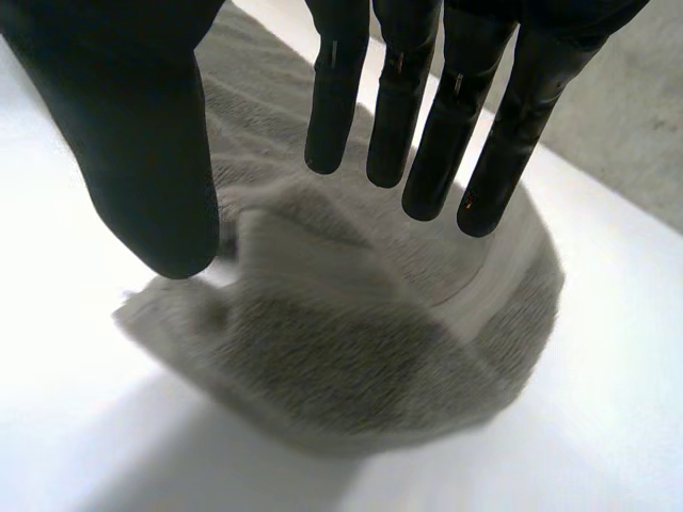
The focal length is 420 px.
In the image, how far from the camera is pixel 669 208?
0.624 metres

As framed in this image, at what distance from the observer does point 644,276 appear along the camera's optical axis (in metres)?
0.481

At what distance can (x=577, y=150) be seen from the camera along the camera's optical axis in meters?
0.657

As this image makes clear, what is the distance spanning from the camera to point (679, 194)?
0.610 metres

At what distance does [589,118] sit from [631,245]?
0.728ft

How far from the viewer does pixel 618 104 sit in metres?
0.606

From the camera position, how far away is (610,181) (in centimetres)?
64.9

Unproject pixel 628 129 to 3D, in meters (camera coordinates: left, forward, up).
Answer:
(-0.427, 0.612, 0.181)

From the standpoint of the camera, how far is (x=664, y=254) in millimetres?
541

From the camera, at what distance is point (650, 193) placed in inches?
24.77

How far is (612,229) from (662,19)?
28.5 centimetres

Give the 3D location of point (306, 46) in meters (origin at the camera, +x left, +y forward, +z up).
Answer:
(0.044, 0.590, 0.291)

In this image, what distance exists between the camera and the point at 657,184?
24.35 inches

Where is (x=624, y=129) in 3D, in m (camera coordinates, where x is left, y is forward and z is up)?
(-0.423, 0.614, 0.181)
